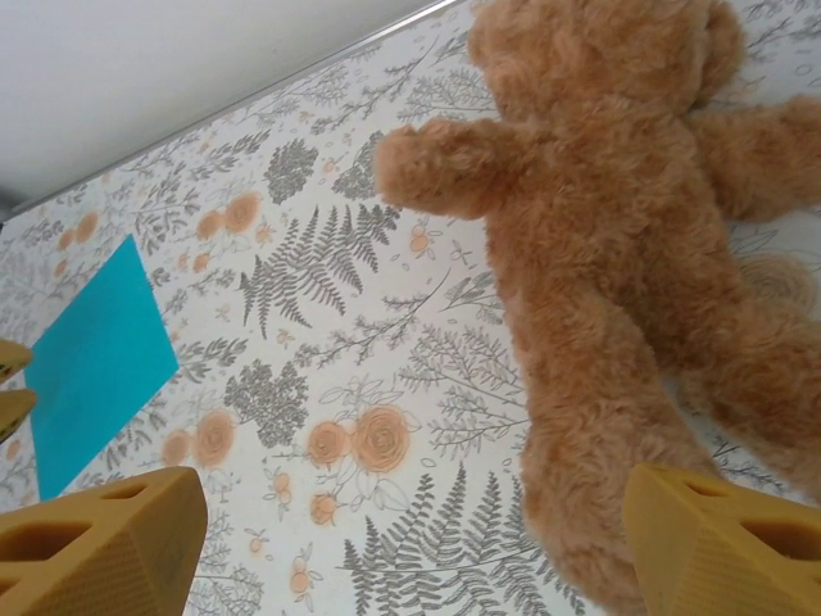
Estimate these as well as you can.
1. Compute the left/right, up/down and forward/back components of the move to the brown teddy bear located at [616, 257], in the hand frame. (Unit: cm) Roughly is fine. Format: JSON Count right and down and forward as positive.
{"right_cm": 8, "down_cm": 0, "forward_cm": 11}
